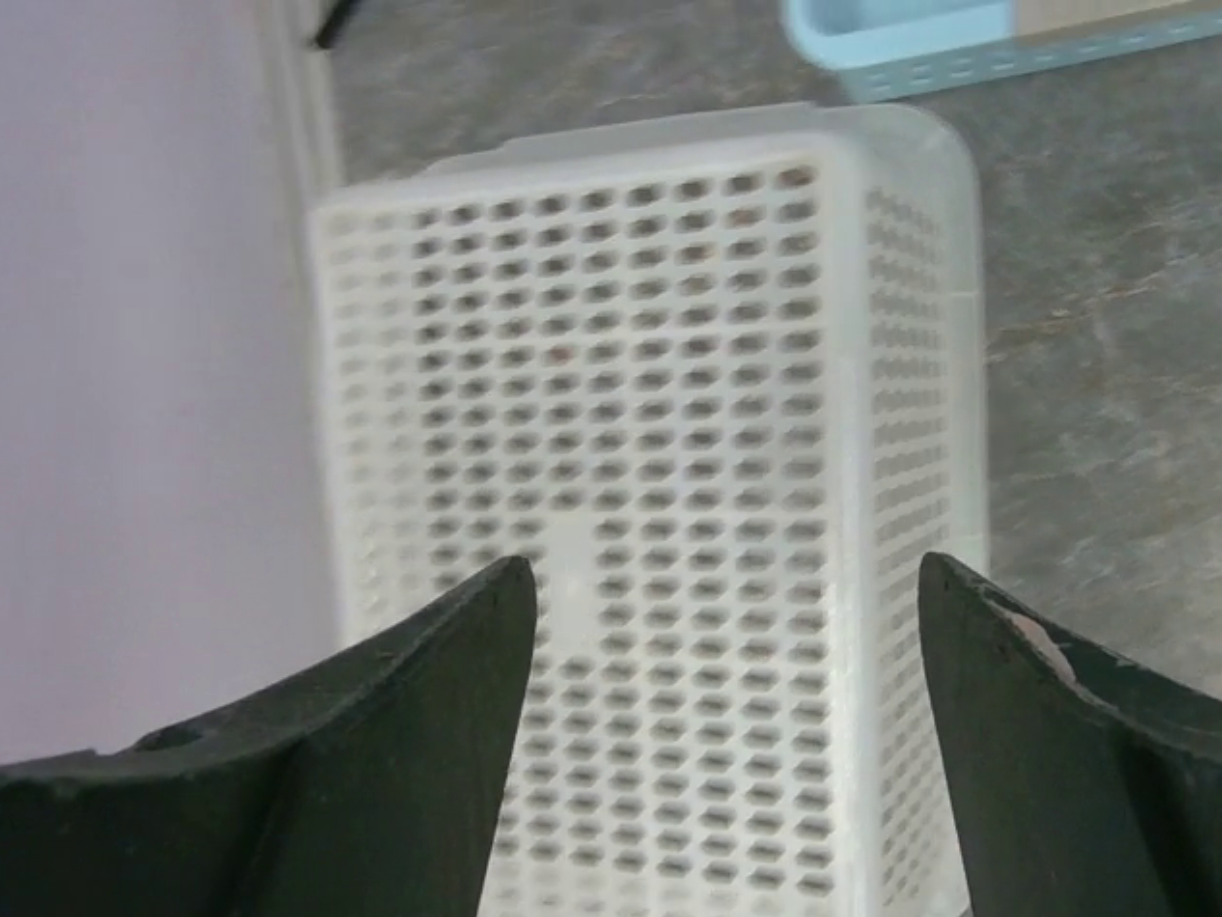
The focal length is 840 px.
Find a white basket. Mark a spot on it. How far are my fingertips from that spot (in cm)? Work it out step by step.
Where the fingertips would meet: at (722, 571), depth ≈ 14.9 cm
White basket: at (655, 307), depth ≈ 25.9 cm
Ahead = object depth - fingertip depth = 25.9 - 14.9 = 11.0 cm
Right of the fingertips ≈ -2.2 cm
Down from the fingertips ≈ -6.8 cm
Distance = √(ahead² + right² + down²) = √(11.0² + (-2.2)² + (-6.8)²) = 13.1 cm
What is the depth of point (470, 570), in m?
0.29
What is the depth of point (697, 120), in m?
0.35
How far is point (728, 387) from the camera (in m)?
0.25
